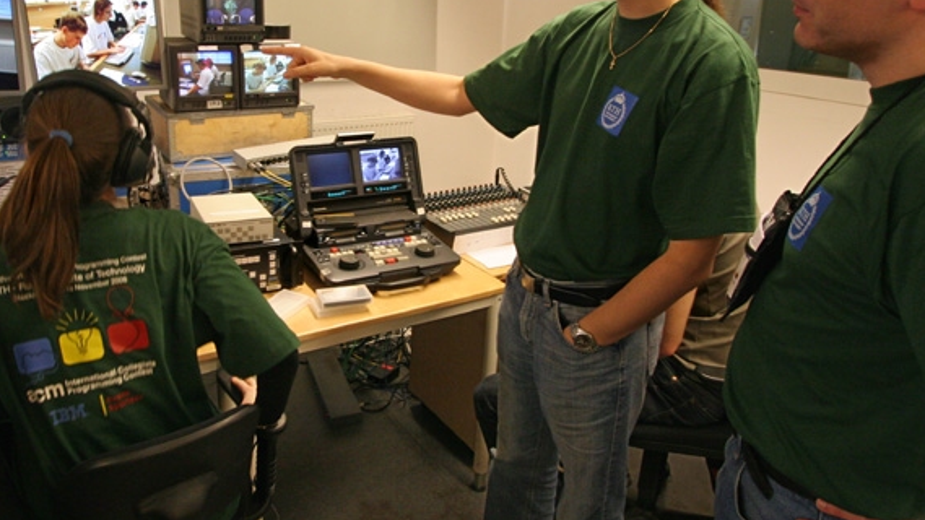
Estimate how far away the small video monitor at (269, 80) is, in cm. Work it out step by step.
Edge pixels: (261, 45), (261, 108)
Physical size ~ 21.9 cm
Size in pixels = 108 - 45 = 63 px
Focal length ~ 690 px
Distance from the camera = focal length * physical size / size in pixels = 690 * 21.9 / 63 = 239.9 cm
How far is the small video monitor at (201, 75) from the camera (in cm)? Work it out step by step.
Edge pixels: (162, 75), (239, 75)
Physical size ~ 25.8 cm
Size in pixels = 239 - 162 = 77 px
Distance from the camera = focal length * physical size / size in pixels = 690 * 25.8 / 77 = 231.2 cm
